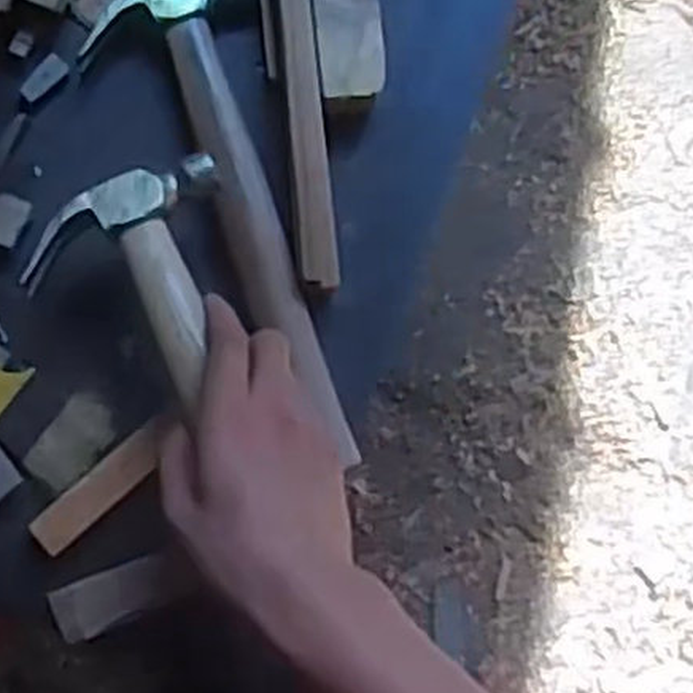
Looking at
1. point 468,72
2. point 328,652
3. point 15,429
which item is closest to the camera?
point 328,652

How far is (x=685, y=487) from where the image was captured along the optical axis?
1.52m

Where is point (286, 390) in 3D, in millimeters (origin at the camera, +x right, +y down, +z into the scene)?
(-30, 21, 536)

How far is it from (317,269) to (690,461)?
1.03 m

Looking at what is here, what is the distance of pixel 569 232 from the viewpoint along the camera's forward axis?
1.51 m

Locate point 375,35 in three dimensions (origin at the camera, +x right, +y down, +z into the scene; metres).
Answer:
(0.018, -0.188, 0.639)

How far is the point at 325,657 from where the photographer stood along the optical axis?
46.5 centimetres

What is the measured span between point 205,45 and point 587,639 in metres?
1.08

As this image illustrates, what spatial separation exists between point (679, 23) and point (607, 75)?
0.487 feet

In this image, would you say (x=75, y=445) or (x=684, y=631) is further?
(x=684, y=631)

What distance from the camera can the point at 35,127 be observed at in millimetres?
646

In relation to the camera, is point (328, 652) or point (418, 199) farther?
point (418, 199)

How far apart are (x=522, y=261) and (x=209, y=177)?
3.121 ft

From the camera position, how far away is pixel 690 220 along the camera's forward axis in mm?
1551

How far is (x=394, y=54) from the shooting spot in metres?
0.69

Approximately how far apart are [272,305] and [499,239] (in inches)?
35.96

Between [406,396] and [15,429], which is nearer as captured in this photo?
[15,429]

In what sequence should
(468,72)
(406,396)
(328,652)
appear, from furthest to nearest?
(406,396), (468,72), (328,652)

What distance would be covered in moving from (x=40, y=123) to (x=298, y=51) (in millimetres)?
168

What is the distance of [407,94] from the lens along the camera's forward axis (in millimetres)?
685

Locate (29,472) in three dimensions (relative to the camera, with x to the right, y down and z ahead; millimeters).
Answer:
(-185, 74, 621)

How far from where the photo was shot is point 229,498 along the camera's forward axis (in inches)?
19.55

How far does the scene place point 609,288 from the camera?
1.51m
